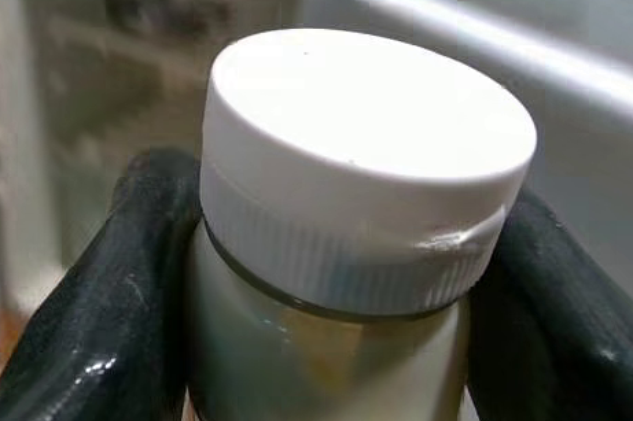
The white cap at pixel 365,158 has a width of 3.5 cm.
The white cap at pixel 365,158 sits 5.5 cm from the camera.
